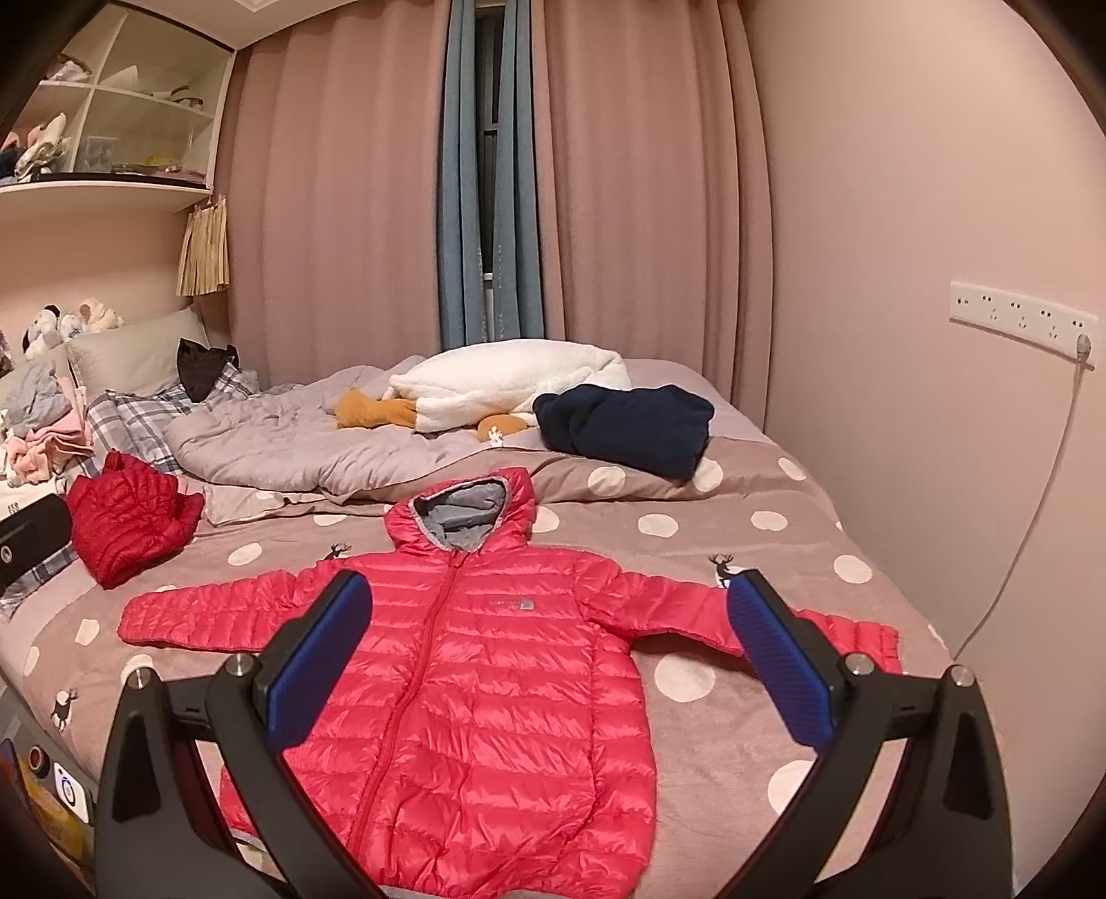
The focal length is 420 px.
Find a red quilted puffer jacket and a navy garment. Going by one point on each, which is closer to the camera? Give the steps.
Red quilted puffer jacket: at (477, 754), depth ≈ 29.2 cm
Navy garment: at (647, 429), depth ≈ 75.7 cm
Comparison: 29.2 < 75.7
Answer: red quilted puffer jacket
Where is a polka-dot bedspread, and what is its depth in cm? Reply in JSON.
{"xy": [751, 507], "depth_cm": 70.0}
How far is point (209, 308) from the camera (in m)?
1.40
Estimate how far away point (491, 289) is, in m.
1.48
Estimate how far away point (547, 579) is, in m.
0.52
